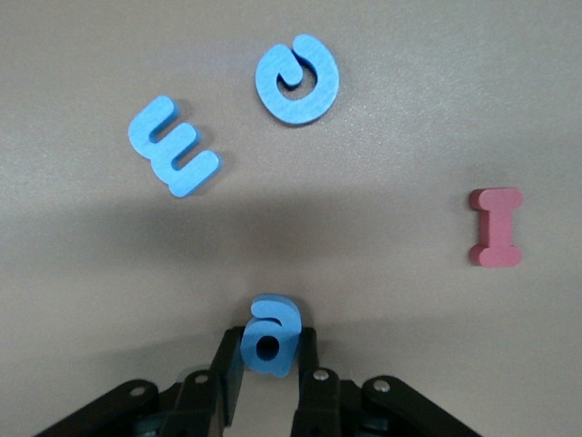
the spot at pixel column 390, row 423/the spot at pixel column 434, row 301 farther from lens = spot at pixel column 434, row 301
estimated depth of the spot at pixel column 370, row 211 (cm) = 14.5
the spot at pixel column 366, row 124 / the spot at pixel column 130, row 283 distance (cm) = 12.1
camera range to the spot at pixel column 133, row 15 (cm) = 13.8
